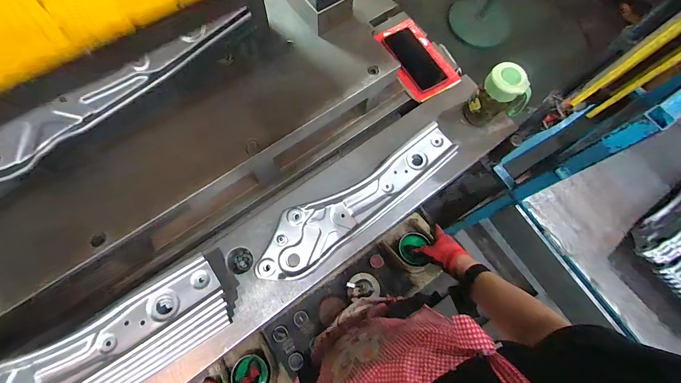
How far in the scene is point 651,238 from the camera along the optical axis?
0.818 metres

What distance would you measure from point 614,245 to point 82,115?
4.045 feet

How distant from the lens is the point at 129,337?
1.454 feet

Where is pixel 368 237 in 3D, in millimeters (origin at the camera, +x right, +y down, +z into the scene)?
(53, 87, 582)

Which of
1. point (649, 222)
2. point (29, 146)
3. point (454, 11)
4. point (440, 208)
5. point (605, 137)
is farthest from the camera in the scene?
point (454, 11)

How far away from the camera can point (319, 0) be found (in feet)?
1.595

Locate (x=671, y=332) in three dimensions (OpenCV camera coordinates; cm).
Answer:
(86.7, 36.9, 80.7)

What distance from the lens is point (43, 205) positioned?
42.0cm

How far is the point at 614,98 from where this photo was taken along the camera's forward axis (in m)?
0.563

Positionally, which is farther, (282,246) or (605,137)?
(605,137)

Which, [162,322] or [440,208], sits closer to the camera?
[162,322]

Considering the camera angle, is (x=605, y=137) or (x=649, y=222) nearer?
(x=605, y=137)

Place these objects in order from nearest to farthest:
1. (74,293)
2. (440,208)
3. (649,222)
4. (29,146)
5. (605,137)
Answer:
(29,146)
(74,293)
(605,137)
(649,222)
(440,208)

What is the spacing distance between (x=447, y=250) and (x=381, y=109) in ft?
1.052

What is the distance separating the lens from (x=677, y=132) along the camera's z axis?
103.8 cm

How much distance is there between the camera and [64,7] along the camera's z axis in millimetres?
111

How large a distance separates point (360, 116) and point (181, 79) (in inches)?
12.23

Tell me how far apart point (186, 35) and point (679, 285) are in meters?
1.208

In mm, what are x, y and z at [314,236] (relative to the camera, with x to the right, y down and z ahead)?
(-46, 79, 549)

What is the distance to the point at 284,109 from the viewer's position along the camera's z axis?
1.653ft

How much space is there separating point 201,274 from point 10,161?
0.285m

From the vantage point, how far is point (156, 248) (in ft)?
1.724

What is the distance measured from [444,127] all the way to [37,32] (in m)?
0.653
